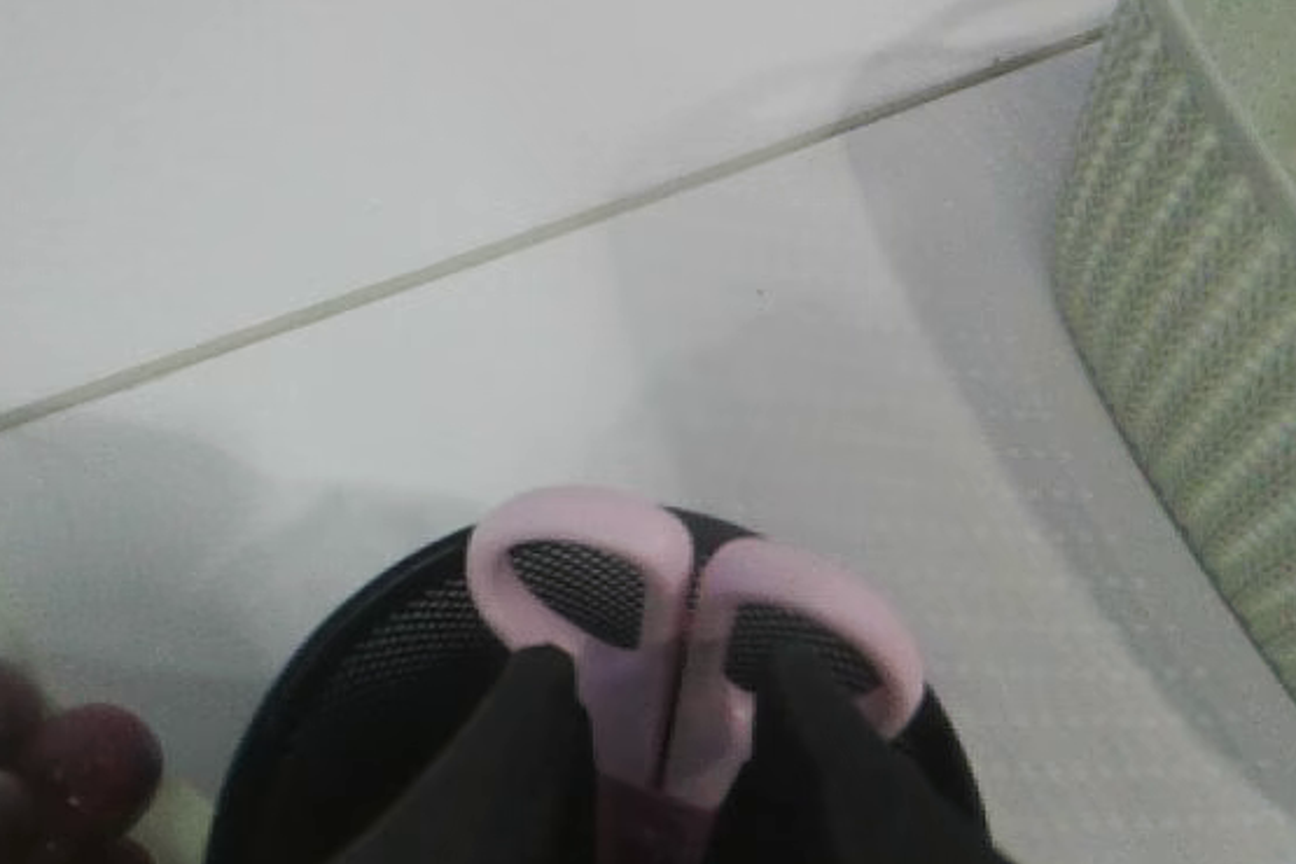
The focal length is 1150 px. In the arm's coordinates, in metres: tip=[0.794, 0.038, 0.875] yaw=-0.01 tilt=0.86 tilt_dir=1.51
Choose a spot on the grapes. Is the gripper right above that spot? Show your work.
Grapes: pixel (17, 809)
Where the gripper would land: (623, 861)
Gap right in the picture: about -0.077 m
Gap up in the picture: about -0.005 m, after correcting for the viewing angle (in raw pixels, the point is above the landing spot)
Picture right, in the arm's axes = (cos(yaw), sin(yaw)) = (cos(-0.01), sin(-0.01)) = (1.000, -0.010)
Picture up, in the arm's axes = (-sin(yaw), cos(yaw)) = (0.010, 1.000)
Move = gap right * picture right + gap up * picture up = -0.077 * (1.000, -0.010) + (-0.005) * (0.010, 1.000) = (-0.077, -0.004) m
New position = tip + move = (0.794, 0.038) + (-0.077, -0.004) = (0.717, 0.034) m
Distance to move = sqrt((-0.077)^2 + (-0.004)^2) = 0.077 m
Lined up (within 0.02 m)? 0.077 >= 0.02, so no
